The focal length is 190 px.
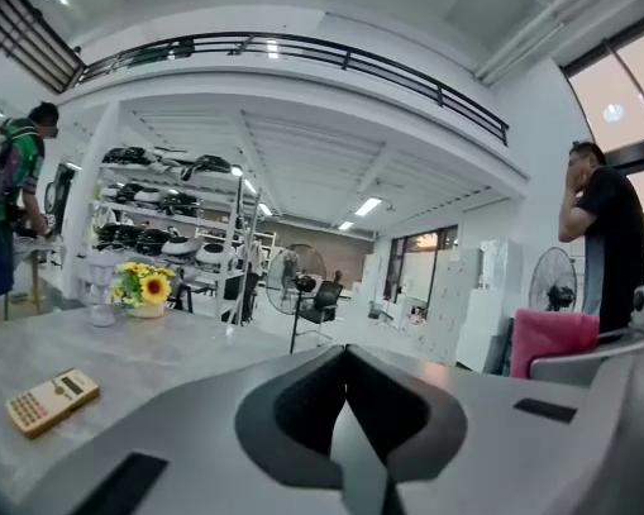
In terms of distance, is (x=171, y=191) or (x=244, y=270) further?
(x=244, y=270)

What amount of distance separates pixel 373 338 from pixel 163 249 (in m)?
3.425

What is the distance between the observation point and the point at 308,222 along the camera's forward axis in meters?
4.602

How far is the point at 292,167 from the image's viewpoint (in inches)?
128.63

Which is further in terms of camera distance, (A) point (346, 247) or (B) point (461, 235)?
(A) point (346, 247)

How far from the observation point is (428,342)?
2.821m

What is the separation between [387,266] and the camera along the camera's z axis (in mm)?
4568

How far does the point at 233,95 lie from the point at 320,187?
2601 millimetres

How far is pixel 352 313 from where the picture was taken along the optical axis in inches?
179.94

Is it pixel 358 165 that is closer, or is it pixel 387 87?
pixel 387 87

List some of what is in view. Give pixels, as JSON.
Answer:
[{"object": "cloth", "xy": [552, 338]}]

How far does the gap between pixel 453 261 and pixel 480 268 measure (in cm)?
51.4

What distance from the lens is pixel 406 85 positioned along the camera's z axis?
1760 mm

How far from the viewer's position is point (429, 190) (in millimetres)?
3006

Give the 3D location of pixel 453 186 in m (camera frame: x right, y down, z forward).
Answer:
(2.207, -1.208, 2.663)

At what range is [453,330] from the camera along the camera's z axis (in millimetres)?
2336

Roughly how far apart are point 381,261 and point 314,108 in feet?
12.343

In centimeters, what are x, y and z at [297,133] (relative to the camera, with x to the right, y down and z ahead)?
(-35.0, -166.9, 229.5)
